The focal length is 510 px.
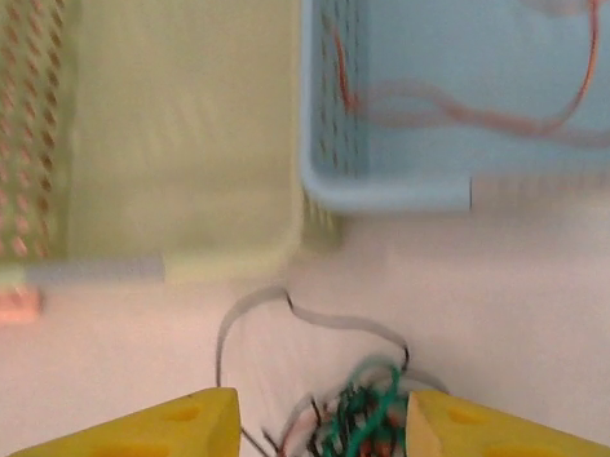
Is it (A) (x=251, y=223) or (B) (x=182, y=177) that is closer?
(A) (x=251, y=223)

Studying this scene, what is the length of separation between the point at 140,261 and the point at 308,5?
132 millimetres

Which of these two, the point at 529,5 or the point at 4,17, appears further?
the point at 4,17

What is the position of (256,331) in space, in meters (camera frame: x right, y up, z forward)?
(-0.027, -0.058, 0.288)

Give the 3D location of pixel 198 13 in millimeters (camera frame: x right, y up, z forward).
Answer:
(-70, 142, 336)

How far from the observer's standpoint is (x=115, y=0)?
0.363 meters

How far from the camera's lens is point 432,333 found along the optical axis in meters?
0.254

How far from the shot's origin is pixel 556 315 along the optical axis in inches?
9.26

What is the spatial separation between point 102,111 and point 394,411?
27.1cm

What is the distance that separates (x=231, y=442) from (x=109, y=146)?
29.4 cm

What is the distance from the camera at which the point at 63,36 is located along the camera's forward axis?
14.11 inches

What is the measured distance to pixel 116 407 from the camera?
0.312 meters

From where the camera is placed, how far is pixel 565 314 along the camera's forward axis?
0.768 ft

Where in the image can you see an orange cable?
[593, 40]

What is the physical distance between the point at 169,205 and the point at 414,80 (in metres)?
0.164

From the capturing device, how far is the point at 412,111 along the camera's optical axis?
271 mm

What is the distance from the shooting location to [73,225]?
1.128 ft
